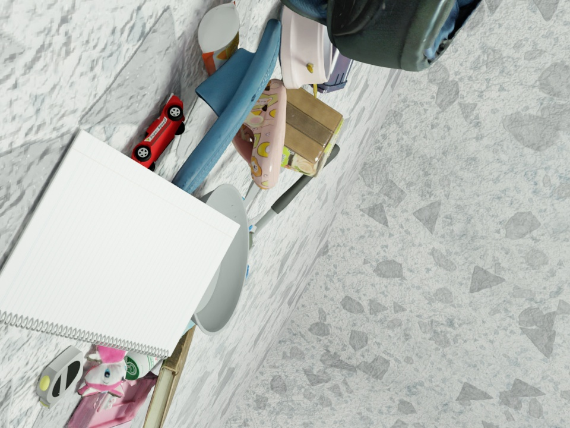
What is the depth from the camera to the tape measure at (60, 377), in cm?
64.5
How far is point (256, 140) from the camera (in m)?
0.716
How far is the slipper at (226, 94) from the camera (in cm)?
58.8
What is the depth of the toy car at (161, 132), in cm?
56.4
